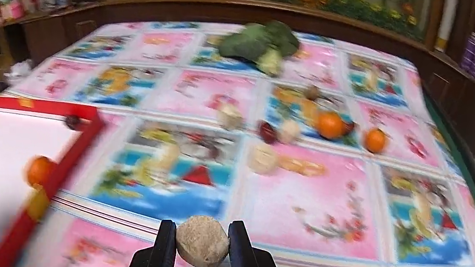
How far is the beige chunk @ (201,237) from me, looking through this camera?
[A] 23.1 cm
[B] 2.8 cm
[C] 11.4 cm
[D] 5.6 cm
[C] 11.4 cm
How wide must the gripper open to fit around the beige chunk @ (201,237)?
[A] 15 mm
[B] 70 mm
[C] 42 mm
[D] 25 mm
[D] 25 mm
